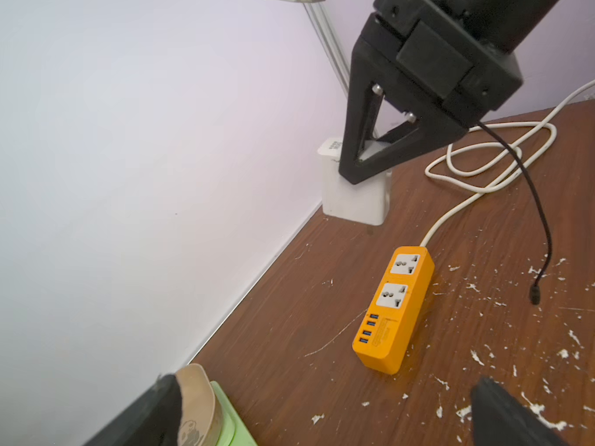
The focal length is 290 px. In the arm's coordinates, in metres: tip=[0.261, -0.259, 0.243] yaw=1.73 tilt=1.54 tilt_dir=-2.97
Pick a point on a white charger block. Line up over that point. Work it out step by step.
White charger block: at (358, 202)
Going straight down, the gripper lands: below the picture
Gap right in the picture ≈ 0.020 m
Gap up in the picture ≈ 0.130 m
Picture right, in the arm's axes = (cos(yaw), sin(yaw)) = (cos(1.73), sin(1.73)) = (-0.159, 0.987)
Picture up, in the arm's axes = (-sin(yaw), cos(yaw)) = (-0.987, -0.159)
Move = gap right · picture right + gap up · picture up = 0.020 · (-0.159, 0.987) + 0.130 · (-0.987, -0.159) = (-0.131, -0.001) m
New position = tip + move = (0.261, -0.259) + (-0.131, -0.001) = (0.130, -0.260) m
Distance to move = √((-0.131)² + (-0.001)²) = 0.131 m
Lined up to begin with (within 0.02 m)? 0.131 ≥ 0.02, so no
